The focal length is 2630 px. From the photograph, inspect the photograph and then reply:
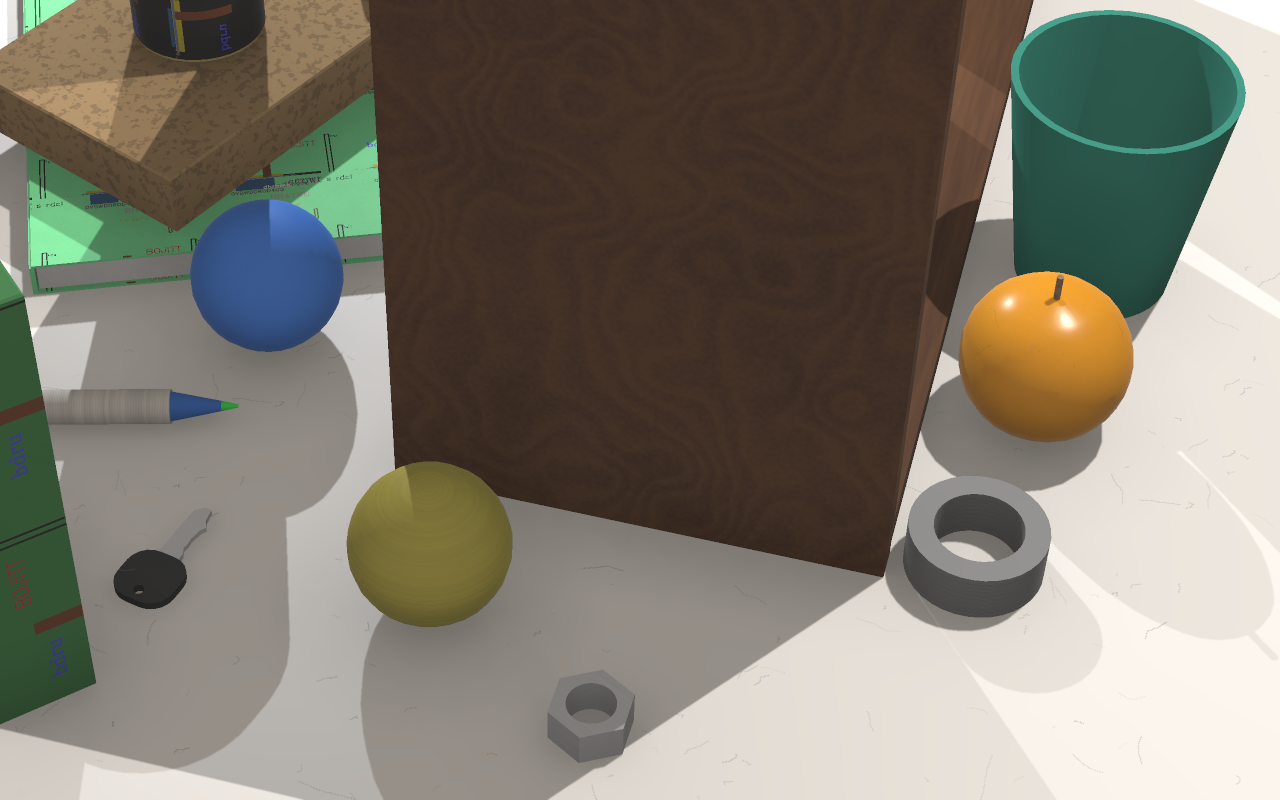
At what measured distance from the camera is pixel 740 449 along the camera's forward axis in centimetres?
89.5

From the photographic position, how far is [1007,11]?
1.140 m

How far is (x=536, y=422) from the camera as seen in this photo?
2.991 feet

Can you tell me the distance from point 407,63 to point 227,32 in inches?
9.68

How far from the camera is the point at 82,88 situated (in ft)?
3.405

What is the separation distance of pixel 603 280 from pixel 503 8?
0.351 ft

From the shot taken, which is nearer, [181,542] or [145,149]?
[181,542]

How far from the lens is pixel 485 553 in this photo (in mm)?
869

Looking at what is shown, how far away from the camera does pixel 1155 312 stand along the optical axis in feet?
3.354

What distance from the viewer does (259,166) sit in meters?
1.043

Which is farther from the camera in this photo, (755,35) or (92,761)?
(92,761)

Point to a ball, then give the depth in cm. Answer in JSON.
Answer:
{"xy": [429, 544], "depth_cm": 86.0}

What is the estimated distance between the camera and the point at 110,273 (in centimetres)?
101.4

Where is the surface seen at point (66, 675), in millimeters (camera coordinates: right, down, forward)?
(-189, 91, 866)

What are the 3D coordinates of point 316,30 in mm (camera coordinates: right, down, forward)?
(-132, -150, 1069)

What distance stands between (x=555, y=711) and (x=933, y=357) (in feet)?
0.724

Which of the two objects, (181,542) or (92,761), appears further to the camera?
(181,542)

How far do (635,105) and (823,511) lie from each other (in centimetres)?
17.6
